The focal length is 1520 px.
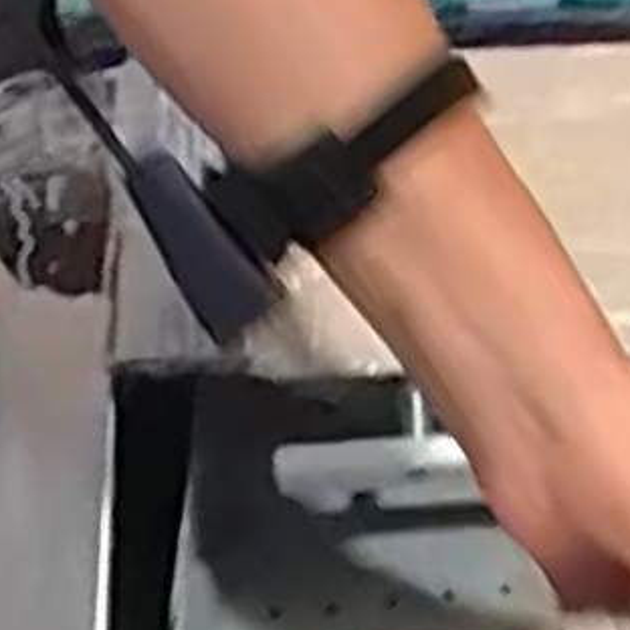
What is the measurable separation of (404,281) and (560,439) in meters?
0.071

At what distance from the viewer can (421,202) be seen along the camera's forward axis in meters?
0.481

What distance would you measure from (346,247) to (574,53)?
0.278 m

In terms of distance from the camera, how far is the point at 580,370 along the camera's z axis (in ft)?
1.599

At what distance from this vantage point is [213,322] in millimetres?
510

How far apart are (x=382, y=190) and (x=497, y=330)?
59 mm

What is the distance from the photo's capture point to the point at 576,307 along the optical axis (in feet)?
1.620

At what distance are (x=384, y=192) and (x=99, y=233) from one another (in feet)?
0.748

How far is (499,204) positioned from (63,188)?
26.9 cm

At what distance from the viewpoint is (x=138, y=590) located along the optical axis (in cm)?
61.8

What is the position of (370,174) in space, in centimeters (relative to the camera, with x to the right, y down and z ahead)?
(1.7, -4.4, 47.7)

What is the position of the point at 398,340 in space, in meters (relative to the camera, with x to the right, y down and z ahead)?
(0.028, 0.008, 0.506)

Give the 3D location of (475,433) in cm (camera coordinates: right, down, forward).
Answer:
(5.3, 3.9, 50.3)

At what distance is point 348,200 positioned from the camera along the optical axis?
478 millimetres

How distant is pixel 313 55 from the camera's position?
0.461 metres

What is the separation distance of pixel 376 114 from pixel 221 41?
0.054 m

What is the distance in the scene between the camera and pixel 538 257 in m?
0.489

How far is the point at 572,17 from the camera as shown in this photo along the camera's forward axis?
0.826 metres
